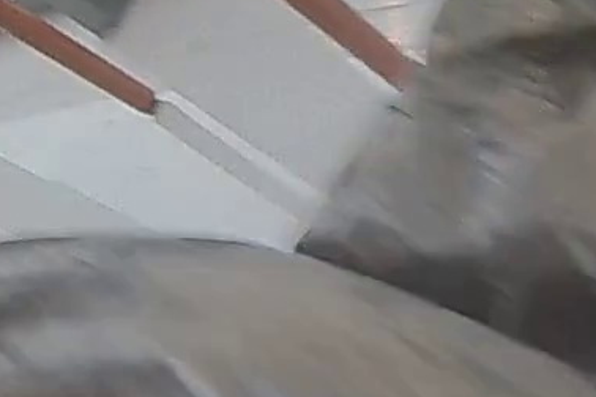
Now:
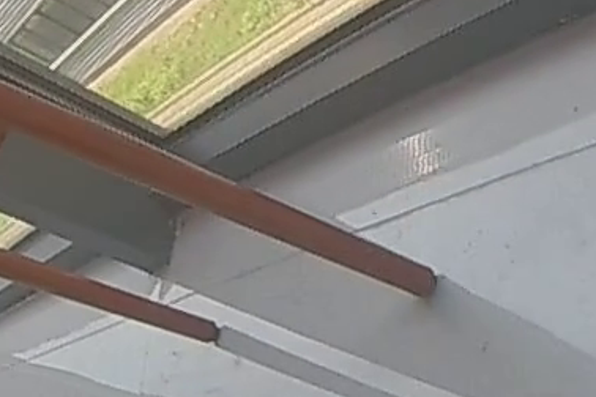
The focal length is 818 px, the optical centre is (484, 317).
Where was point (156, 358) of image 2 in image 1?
[83, 123]
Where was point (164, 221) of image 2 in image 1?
out of view
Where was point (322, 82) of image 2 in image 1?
out of view
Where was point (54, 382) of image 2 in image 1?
out of view
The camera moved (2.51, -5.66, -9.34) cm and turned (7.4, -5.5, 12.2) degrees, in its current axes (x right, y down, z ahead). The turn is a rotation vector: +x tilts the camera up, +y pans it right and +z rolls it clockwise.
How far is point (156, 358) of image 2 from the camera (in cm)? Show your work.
Match in image 1: (83, 123)
Lens distortion: too large to triangulate
Depth ≈ 101.4 cm
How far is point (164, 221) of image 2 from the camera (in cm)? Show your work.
Match in image 1: out of view, so can't triangulate
Depth ≈ 108.5 cm
